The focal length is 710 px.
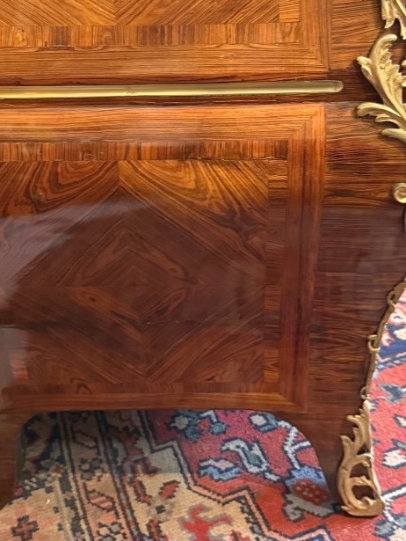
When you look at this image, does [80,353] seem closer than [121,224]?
No

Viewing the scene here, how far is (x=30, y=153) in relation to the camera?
2.23ft

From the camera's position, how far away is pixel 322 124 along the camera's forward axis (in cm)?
66

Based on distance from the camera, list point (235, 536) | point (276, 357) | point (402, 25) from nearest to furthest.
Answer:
point (402, 25) → point (276, 357) → point (235, 536)

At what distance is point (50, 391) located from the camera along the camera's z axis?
0.92m

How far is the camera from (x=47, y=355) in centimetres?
87

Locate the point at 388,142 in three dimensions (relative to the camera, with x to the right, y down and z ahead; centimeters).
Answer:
(18, -12, 66)

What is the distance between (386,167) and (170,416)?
66cm

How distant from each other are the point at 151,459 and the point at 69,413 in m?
0.17

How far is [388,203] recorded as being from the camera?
696mm

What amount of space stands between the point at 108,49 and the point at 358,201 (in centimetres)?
28

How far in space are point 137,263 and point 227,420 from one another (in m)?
0.50

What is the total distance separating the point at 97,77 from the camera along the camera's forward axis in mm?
655

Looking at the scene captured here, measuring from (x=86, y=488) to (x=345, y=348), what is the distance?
1.59 ft

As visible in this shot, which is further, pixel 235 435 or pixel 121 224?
pixel 235 435

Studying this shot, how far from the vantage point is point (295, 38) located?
62cm

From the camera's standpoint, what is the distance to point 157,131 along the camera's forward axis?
26.4 inches

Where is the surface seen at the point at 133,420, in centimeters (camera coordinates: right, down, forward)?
(-11, 24, 119)

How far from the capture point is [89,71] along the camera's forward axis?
651 mm

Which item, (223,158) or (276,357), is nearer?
(223,158)

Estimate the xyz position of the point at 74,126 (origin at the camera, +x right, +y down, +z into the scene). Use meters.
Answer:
(-0.12, -0.14, 0.67)

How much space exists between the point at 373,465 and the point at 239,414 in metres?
0.23

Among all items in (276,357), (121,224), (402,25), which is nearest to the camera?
(402,25)
